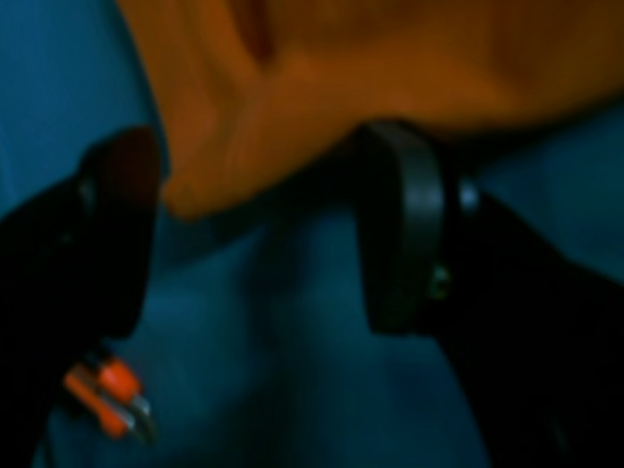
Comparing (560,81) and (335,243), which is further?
(335,243)

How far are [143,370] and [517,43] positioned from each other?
20.9 centimetres

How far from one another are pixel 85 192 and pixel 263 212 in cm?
10.4

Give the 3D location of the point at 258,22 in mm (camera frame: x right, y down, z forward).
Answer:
(-18, -69, 154)

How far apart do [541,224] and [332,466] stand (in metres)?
0.11

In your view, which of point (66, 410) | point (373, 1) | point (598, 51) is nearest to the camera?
point (598, 51)

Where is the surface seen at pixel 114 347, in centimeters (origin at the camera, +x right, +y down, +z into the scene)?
(-10.1, 5.8, 24.5)

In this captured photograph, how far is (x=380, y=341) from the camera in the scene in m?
0.16

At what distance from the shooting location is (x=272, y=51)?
152 mm

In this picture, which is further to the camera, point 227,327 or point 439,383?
point 227,327

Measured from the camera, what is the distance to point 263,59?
15.7 centimetres

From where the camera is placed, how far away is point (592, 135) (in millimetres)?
122

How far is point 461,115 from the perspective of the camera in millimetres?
110

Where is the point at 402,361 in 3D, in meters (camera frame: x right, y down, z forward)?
(0.028, 0.041, 0.161)

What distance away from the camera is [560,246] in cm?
13.1

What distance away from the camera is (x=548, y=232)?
13.2 cm

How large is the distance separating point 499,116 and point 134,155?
0.265 feet

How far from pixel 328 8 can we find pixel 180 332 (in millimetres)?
150

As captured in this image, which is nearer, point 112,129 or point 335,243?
point 335,243

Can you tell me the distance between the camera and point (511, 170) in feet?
0.44

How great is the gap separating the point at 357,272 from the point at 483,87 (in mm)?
74

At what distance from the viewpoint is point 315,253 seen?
0.17m

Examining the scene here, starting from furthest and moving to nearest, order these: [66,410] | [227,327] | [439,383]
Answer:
1. [66,410]
2. [227,327]
3. [439,383]
